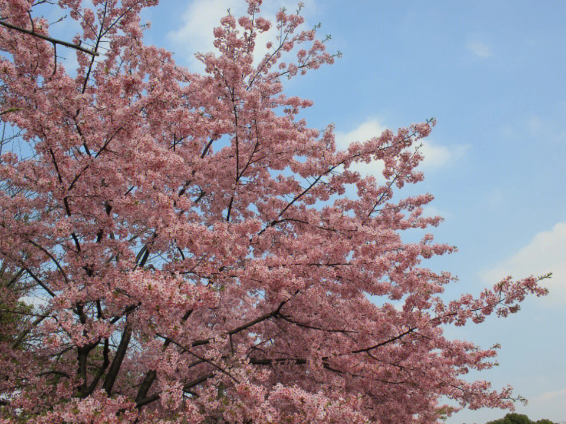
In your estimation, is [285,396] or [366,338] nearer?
[285,396]

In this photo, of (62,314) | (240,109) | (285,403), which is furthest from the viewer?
(240,109)

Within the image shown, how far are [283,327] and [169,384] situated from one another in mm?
3618

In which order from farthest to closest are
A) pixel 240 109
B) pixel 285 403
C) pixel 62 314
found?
pixel 240 109 → pixel 285 403 → pixel 62 314

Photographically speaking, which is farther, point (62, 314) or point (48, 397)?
point (48, 397)

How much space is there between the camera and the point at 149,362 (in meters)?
7.86

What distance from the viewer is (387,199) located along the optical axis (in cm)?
1139

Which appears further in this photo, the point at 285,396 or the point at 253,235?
the point at 253,235

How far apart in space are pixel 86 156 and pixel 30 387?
5130 millimetres

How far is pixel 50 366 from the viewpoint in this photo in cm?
1092

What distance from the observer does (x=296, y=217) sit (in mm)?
11096

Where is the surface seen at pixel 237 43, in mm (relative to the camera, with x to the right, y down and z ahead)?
(-1301, -4877, 12507)

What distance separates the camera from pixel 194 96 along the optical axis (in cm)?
1271

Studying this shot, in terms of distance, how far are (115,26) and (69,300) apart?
6.92 m

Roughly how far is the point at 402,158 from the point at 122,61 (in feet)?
25.8

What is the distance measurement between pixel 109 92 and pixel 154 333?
447 centimetres

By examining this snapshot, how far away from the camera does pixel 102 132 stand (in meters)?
9.41

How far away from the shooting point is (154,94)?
7.67 meters

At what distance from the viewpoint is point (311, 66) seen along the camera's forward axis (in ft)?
47.2

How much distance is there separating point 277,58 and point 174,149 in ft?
17.3

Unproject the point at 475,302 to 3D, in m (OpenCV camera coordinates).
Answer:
(3.75, 1.76, 8.29)

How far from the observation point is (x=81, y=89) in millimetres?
10808

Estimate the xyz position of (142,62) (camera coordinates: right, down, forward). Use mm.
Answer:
(-3675, -3928, 11367)
